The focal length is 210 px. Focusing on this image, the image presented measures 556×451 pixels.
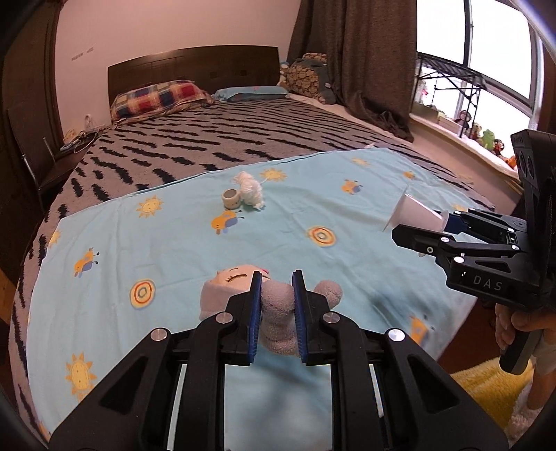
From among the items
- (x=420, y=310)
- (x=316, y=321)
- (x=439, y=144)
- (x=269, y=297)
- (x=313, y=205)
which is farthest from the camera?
(x=439, y=144)

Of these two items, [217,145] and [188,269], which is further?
[217,145]

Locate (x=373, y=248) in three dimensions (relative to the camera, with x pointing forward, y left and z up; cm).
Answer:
(32.0, -15.2, -4.0)

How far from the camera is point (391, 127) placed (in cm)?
108.1

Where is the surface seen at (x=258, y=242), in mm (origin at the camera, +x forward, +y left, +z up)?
(333, 32, -29)

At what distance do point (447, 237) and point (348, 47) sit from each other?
153.9cm

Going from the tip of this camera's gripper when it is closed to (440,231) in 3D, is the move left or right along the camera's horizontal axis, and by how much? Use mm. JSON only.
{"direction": "right", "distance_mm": 132}

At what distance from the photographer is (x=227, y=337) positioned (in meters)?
0.069

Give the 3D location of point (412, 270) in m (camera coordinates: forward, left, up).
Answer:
(0.280, -0.208, -0.073)

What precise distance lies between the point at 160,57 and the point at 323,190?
5.633 feet

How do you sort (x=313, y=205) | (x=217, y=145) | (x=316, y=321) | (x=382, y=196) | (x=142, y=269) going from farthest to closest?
(x=217, y=145)
(x=382, y=196)
(x=313, y=205)
(x=142, y=269)
(x=316, y=321)

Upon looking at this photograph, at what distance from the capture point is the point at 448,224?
155mm

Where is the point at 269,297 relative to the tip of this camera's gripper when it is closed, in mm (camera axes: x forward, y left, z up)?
(-27, 4, -2)

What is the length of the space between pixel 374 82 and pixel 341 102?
0.357 metres

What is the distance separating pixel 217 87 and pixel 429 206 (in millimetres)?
1716

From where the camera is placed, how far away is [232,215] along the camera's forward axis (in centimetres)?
37.8

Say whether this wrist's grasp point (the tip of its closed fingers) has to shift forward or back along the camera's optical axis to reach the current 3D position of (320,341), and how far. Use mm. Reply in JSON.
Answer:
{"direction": "back", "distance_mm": 64}

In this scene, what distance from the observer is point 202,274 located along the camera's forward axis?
0.917 feet

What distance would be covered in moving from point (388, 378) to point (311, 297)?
5.2cm

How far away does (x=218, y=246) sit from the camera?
0.322 meters

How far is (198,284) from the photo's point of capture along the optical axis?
0.876 ft

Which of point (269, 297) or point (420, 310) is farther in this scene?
point (420, 310)

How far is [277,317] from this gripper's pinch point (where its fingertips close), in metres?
0.029

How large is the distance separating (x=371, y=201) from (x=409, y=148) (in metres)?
0.625

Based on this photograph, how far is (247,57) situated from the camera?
142.2cm

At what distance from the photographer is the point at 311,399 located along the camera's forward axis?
0.533 feet

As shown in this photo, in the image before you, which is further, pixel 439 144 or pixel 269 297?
pixel 439 144
